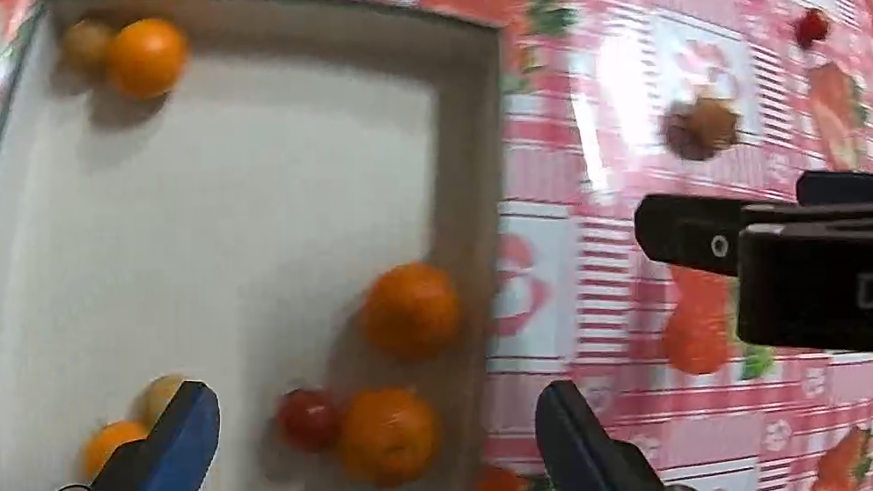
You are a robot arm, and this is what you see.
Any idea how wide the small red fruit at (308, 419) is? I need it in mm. roughly 24 mm
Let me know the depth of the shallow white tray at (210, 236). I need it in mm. roughly 215 mm
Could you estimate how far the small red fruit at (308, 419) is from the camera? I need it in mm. roughly 190 mm
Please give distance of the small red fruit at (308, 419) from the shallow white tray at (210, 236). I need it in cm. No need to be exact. roughly 8 cm
